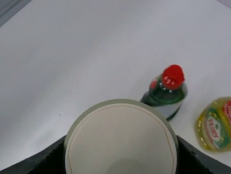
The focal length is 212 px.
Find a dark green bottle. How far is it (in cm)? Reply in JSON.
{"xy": [166, 91], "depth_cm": 30.0}
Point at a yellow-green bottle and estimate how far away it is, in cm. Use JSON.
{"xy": [228, 124], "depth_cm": 30.9}
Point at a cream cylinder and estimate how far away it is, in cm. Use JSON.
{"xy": [121, 151], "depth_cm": 10.4}
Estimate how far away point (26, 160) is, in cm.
9.6
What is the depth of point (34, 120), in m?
0.477
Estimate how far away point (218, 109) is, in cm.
33.3
